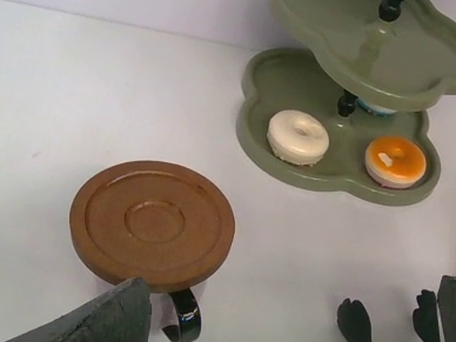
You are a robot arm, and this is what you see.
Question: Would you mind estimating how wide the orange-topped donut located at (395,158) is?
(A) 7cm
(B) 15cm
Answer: (A)

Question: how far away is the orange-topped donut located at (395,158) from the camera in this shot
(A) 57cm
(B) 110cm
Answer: (A)

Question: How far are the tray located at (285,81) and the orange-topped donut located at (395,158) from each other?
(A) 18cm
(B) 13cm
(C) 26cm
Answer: (A)

